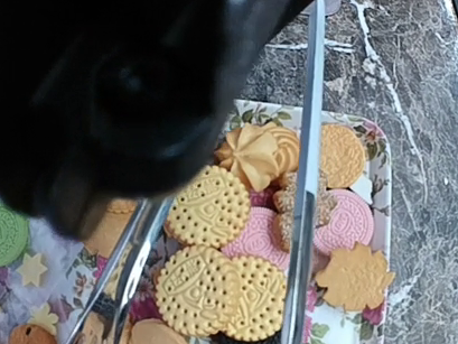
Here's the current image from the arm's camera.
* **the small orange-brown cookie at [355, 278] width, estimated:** 3.8 cm
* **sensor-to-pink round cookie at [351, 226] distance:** 23.5 cm
